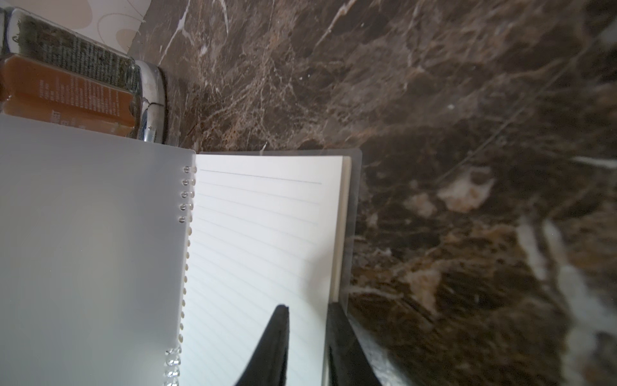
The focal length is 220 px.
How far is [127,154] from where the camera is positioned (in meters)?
0.139

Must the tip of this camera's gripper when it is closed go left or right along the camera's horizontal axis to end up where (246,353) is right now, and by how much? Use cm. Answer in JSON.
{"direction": "left", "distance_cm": 3.7}

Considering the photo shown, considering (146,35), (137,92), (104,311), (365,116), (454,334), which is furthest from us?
(146,35)

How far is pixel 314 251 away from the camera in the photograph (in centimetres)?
10.5

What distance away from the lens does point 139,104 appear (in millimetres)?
234

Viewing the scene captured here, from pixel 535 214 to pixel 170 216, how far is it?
19.7cm

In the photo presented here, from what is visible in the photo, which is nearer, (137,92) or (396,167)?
(396,167)

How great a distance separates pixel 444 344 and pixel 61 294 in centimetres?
19.8

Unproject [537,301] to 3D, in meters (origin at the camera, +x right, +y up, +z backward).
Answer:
(0.068, -0.030, -0.064)

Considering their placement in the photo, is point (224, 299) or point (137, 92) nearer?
point (224, 299)

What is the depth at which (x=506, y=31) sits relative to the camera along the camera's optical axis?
0.070 meters

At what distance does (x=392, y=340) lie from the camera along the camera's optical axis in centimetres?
8.8

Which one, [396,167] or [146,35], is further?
[146,35]

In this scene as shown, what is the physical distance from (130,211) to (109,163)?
31 mm

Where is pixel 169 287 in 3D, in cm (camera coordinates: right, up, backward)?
(-10.6, -6.9, -16.6)

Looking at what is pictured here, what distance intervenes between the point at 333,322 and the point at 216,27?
0.221 meters

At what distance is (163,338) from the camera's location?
0.546 feet

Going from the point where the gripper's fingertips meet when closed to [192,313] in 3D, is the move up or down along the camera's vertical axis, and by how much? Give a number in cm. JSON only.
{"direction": "down", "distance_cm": 3.7}

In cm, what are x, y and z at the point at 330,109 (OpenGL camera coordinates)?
(1.2, 3.9, -11.0)

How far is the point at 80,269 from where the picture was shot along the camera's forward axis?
12.9cm

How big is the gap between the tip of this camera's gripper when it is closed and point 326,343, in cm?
1.8

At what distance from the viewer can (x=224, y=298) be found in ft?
0.475

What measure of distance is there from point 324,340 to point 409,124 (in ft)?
0.317

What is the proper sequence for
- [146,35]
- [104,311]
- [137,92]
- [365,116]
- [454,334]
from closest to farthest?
[454,334] < [365,116] < [104,311] < [137,92] < [146,35]

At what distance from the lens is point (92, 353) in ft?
0.447

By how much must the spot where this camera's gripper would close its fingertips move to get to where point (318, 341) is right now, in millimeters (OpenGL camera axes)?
(5, -16, -7)

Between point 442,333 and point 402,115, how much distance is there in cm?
7.8
